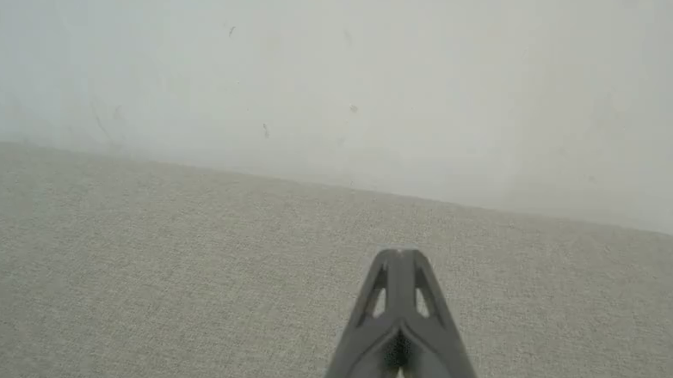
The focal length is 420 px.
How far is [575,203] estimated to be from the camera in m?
0.522

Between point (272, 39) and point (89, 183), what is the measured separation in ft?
0.842

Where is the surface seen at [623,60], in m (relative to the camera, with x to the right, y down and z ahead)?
(0.309, -0.142, 0.432)

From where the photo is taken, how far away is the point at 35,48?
0.668 meters

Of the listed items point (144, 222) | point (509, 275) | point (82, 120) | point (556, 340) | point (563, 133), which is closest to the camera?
point (556, 340)

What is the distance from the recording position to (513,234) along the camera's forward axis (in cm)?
37.8

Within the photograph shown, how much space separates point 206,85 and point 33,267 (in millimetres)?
341

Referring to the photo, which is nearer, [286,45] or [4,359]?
[4,359]

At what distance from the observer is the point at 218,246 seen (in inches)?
13.86

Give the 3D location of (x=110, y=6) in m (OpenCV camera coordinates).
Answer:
(-0.275, -0.224, 0.598)

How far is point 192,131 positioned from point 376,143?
0.269 metres

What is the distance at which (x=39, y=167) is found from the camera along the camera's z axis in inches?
19.68

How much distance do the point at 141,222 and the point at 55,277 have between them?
0.258 ft

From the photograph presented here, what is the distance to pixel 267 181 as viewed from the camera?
0.485m

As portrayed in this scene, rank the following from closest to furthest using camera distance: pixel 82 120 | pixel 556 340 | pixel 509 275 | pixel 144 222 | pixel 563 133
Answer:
pixel 556 340, pixel 509 275, pixel 144 222, pixel 563 133, pixel 82 120

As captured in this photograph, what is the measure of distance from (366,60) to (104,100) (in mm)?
394

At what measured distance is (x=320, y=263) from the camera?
1.087 feet

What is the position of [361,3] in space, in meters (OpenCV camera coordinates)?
(0.030, -0.204, 0.497)

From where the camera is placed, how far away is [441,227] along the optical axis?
38.5 cm

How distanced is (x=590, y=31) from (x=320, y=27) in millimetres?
298

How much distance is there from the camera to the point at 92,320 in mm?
282

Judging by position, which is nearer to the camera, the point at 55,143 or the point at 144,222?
the point at 144,222

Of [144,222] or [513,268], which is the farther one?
[144,222]
